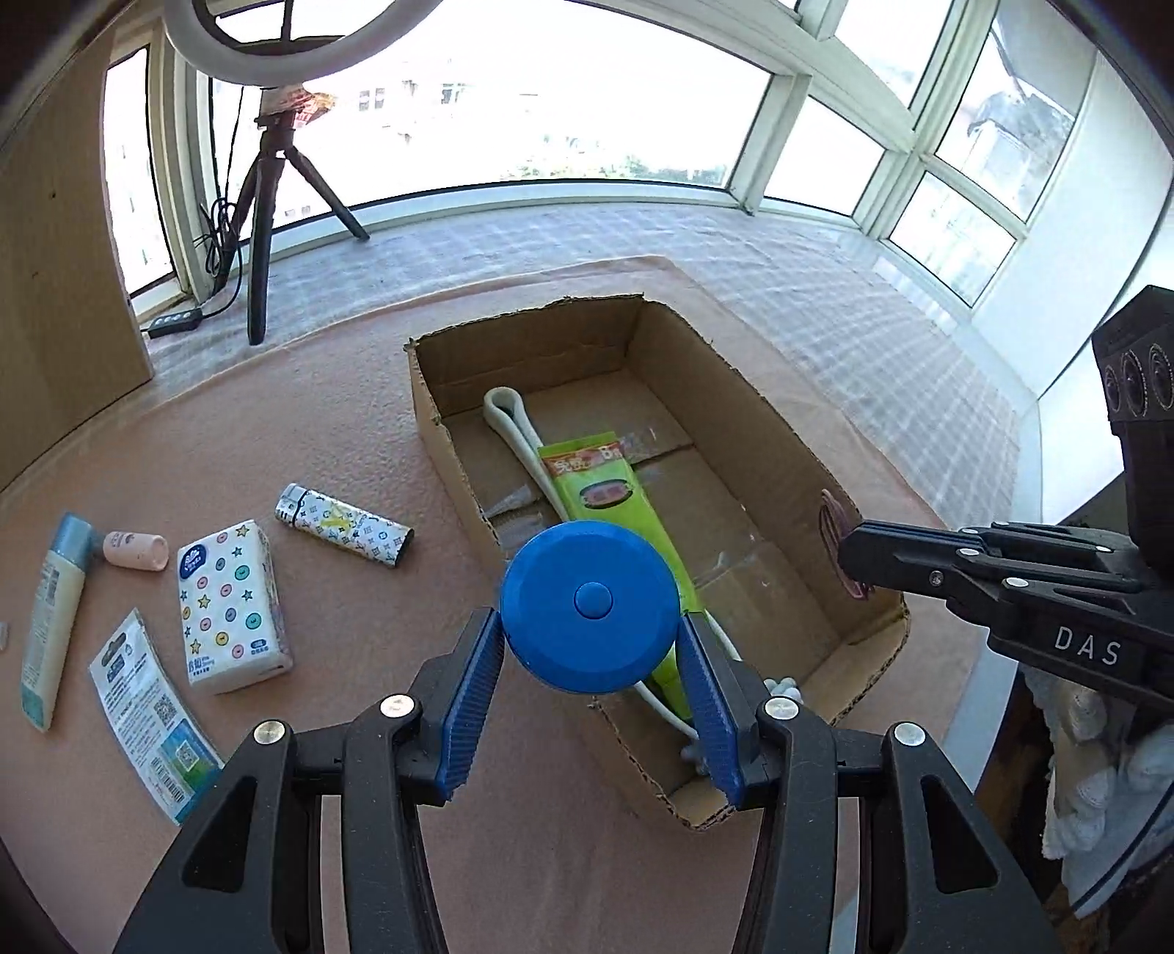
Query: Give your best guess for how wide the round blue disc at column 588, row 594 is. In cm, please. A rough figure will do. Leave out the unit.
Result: 5
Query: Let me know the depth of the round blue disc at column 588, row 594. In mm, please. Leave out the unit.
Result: 118
